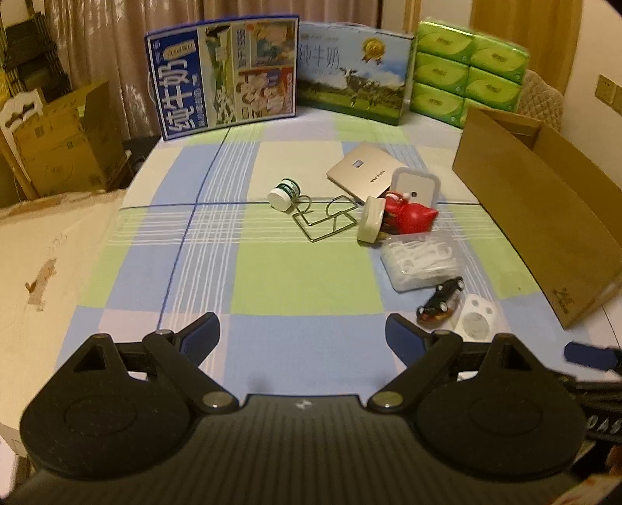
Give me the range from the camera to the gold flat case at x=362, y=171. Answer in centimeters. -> 39.4
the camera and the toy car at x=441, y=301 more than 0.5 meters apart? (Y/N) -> N
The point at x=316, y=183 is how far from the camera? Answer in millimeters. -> 410
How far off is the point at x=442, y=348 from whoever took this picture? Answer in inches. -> 3.2
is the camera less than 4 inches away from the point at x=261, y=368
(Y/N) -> N
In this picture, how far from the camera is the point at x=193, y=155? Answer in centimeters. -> 46.1
